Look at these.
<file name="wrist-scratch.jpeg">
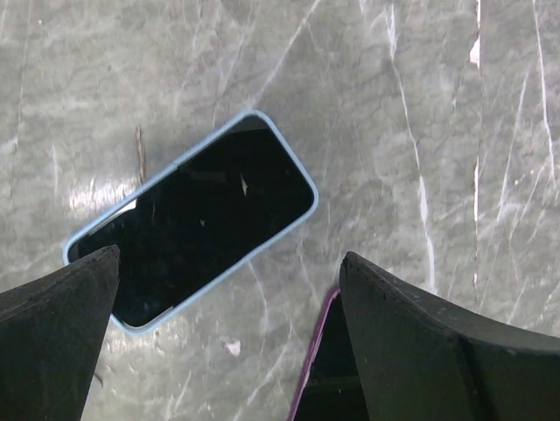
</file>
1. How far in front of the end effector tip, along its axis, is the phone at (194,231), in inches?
Around 2.2 inches
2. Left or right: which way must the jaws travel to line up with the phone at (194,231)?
Left
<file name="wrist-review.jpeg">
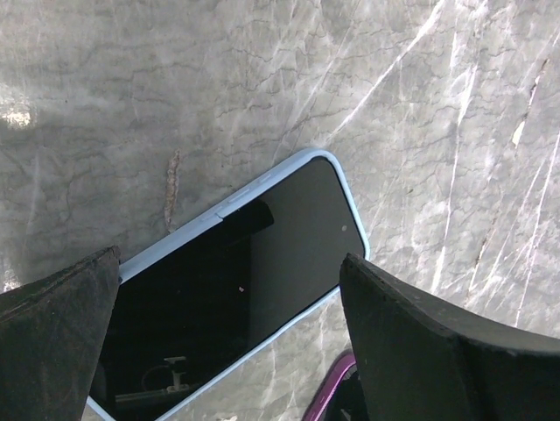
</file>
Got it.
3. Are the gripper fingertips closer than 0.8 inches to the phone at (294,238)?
No
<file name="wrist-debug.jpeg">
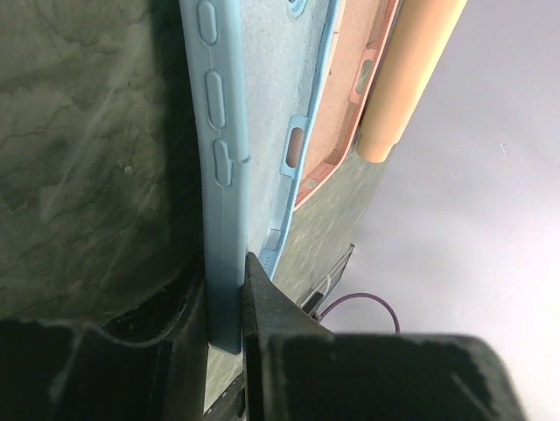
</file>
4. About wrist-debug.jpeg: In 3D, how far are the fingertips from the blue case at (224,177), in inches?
Around 2.4 inches
